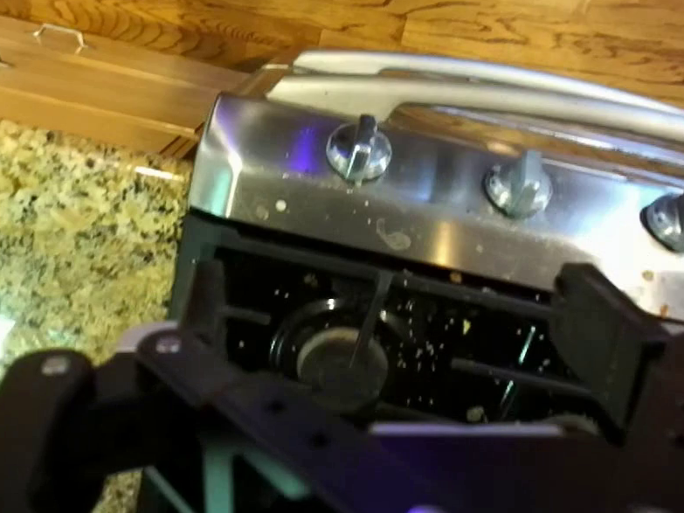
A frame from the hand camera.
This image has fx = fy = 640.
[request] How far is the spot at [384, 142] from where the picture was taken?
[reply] ~48.7 cm
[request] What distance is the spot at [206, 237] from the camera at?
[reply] ~50.1 cm
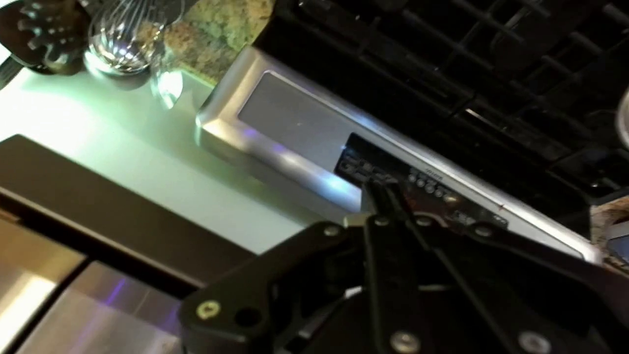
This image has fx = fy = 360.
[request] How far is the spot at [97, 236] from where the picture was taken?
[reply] ~16.6 cm
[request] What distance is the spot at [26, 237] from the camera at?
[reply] ~15.5 cm
